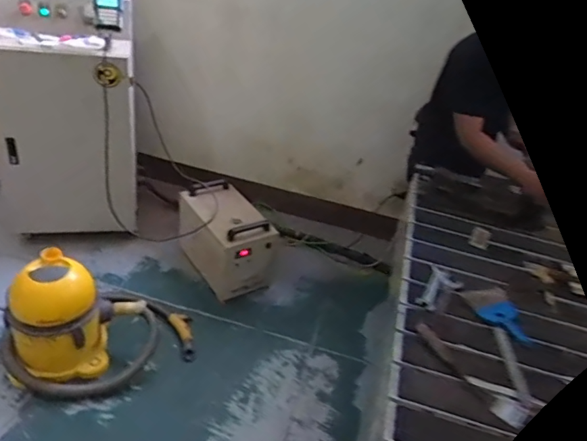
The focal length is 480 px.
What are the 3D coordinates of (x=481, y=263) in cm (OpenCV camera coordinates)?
(56.8, 13.0, 145.8)

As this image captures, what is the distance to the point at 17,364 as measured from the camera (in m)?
1.712

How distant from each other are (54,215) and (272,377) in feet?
4.044

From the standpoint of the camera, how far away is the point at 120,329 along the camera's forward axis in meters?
1.962

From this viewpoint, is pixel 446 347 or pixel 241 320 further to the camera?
pixel 241 320

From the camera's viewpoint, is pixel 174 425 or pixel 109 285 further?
pixel 109 285

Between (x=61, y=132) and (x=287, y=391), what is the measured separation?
4.447ft

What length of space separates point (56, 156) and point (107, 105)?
337mm

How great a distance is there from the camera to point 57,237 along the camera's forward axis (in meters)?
2.290

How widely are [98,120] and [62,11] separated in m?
0.535

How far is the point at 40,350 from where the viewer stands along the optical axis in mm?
1698

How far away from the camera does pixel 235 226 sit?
2.054m

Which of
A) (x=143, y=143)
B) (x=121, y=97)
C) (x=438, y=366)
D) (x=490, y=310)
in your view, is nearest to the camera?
(x=438, y=366)

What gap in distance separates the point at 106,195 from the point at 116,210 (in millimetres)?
75

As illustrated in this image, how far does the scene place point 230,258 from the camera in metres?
2.061

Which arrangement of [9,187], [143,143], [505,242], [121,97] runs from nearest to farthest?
[505,242], [121,97], [9,187], [143,143]

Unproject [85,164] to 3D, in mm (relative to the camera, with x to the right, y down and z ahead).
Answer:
(-866, -232, 2012)

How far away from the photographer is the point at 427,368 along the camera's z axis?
3.556 ft

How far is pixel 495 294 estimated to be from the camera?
1.323 metres

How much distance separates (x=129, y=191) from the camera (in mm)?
2155

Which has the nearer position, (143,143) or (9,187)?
(9,187)

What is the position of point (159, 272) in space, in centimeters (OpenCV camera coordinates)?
(-63.3, 24.4, 227.9)

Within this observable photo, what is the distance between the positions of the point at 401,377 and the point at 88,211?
1641mm
